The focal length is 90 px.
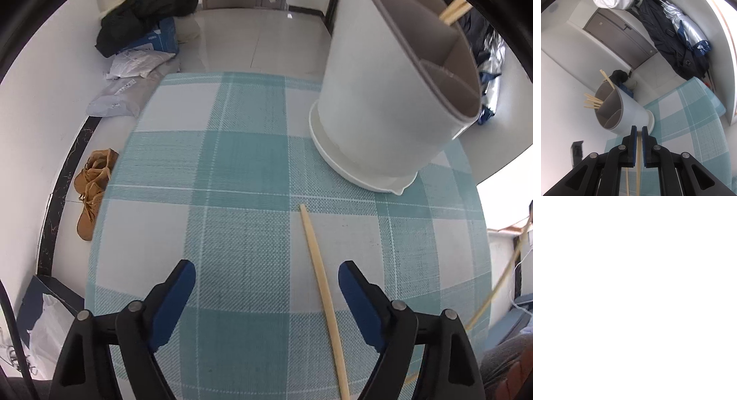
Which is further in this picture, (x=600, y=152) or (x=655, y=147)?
(x=600, y=152)

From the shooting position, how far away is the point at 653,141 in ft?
0.278

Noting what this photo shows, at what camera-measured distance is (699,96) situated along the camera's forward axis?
0.198 meters

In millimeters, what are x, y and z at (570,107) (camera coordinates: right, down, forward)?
(-845, 94, 917)

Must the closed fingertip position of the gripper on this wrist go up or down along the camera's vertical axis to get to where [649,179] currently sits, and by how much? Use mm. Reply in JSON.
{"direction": "down", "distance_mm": 139}

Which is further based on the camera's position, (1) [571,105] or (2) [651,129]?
(1) [571,105]

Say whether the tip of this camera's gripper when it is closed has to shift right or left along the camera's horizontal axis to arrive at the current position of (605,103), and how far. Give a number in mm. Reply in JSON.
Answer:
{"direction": "left", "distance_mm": 95}

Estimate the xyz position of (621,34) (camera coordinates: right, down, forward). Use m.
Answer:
(-0.435, -1.605, 1.890)

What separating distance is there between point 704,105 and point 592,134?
3.820 ft

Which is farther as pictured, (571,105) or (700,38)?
(571,105)

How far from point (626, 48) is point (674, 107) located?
2383mm

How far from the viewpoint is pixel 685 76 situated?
0.387m

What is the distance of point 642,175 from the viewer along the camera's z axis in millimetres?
169

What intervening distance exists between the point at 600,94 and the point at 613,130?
0.122 meters

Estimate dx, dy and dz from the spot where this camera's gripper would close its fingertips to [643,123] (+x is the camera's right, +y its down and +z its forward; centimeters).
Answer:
(0.9, 1.9, 10.9)

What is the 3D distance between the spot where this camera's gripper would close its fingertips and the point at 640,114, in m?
0.109

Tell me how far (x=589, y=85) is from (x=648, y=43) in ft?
5.632

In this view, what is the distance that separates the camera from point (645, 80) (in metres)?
1.580

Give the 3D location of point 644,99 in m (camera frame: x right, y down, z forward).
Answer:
(0.074, 0.027, 1.218)

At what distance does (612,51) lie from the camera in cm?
221.1

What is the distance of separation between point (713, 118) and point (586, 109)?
126.3 centimetres

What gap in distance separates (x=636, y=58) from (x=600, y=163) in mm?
2568

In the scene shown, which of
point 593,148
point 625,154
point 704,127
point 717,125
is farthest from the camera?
point 593,148

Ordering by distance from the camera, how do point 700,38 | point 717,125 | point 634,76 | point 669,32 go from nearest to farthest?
point 717,125 → point 700,38 → point 669,32 → point 634,76

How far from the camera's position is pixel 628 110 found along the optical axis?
211 mm

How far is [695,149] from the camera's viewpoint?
132 mm

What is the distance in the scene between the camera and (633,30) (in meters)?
1.810
